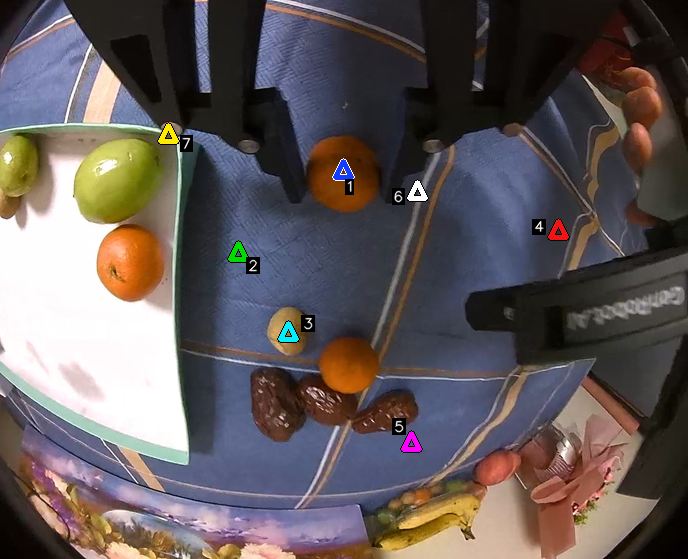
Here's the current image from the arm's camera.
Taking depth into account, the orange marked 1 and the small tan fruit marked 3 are 9 cm apart.
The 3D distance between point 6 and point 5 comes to 25 cm.
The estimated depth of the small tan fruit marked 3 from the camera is 14 cm.
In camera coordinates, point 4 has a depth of 19 cm.
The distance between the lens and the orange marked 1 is 11 cm.
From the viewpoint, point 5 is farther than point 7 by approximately 17 cm.
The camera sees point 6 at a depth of 14 cm.
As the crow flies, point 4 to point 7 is 29 cm.
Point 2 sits 13 cm from the camera.
